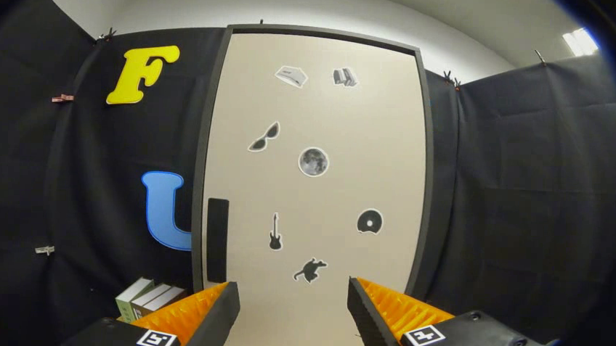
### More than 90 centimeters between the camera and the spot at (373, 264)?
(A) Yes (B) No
B

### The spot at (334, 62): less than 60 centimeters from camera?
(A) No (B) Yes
B

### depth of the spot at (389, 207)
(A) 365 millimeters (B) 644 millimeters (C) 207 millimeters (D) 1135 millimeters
A

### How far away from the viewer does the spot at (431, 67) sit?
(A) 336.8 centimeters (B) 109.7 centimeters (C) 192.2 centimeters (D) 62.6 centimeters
B

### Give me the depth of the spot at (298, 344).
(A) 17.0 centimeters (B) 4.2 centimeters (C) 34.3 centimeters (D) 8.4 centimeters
C

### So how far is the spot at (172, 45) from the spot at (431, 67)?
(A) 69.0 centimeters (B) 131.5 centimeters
B

